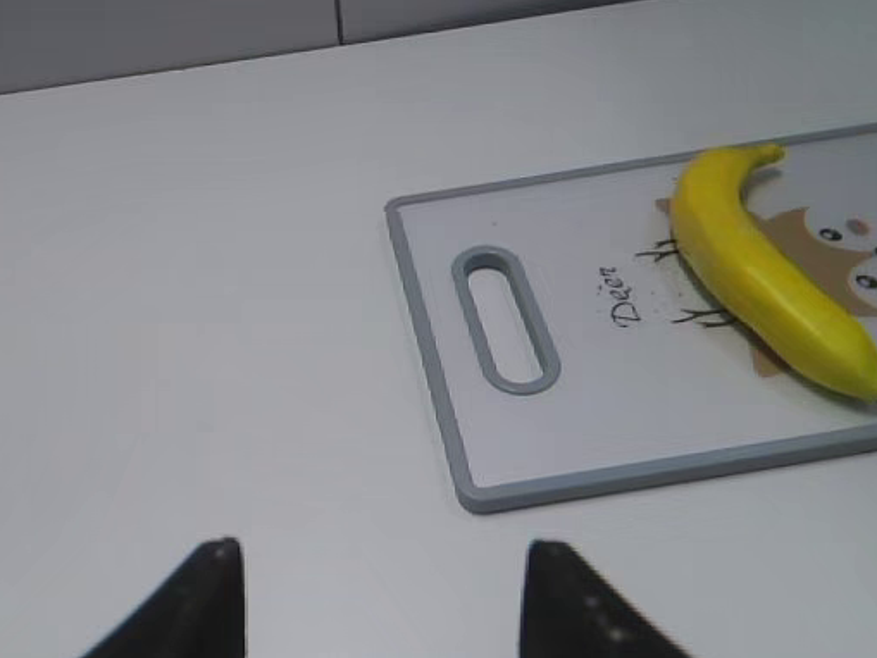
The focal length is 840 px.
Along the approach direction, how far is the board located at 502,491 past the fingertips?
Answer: Projected onto the approach axis, the distance from the fingertips to the board located at 502,491 comes to 9.4in.
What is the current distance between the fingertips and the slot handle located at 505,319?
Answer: Distance from the fingertips to the slot handle located at 505,319: 14.0in.
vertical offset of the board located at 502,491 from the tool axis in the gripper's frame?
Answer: In the tool frame, the vertical correction needed to align with the board located at 502,491 is 4.3in down.
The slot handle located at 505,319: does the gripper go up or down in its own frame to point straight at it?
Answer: To aim directly at the slot handle located at 505,319, the end effector must shift, in its own frame, down.
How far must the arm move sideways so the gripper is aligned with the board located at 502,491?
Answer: The horizontal offset in the image from the tool tip to the board located at 502,491 is 2.3in to the right.
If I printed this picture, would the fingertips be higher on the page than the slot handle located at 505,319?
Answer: No.
